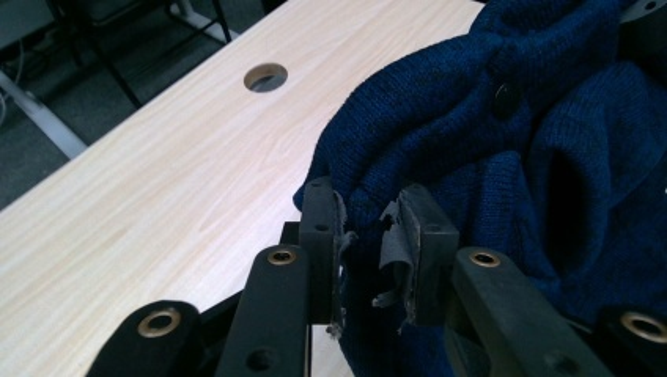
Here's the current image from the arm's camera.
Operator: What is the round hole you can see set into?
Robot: The round hole is in the light wooden tabletop.
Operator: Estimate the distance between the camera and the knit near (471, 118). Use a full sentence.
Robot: Along the camera's viewing axis, the knit near (471, 118) is 9.1 centimetres out.
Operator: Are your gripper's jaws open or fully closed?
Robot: Partly open
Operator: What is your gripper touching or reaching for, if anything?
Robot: Dark blue knitted fabric between its jaws
